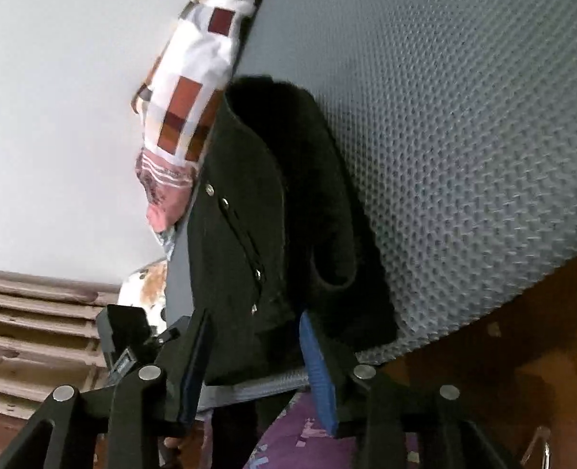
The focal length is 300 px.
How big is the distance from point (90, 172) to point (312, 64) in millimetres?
797

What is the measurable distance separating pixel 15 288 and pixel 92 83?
1.16 meters

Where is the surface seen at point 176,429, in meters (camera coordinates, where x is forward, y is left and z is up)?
(0.062, 0.028, -0.052)

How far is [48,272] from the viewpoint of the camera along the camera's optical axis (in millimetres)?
1082

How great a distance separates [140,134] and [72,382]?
1.18 metres

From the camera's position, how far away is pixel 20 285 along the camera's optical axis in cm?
99.0

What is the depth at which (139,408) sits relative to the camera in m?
0.06

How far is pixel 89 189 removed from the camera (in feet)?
2.56

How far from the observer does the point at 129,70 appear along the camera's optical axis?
1.734 ft

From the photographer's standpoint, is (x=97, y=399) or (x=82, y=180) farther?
(x=82, y=180)

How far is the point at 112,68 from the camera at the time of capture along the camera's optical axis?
1.669ft

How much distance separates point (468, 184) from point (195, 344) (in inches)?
4.79

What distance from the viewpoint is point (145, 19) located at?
443 mm

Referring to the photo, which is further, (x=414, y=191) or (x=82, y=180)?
(x=82, y=180)

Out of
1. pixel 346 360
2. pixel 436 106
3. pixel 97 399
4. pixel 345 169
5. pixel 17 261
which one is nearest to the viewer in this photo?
pixel 97 399

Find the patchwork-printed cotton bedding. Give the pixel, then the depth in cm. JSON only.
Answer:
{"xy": [188, 74], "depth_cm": 43.2}

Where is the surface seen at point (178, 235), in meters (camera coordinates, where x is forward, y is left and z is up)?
(0.821, 0.319, -0.002)

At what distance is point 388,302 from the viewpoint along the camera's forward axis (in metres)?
0.14
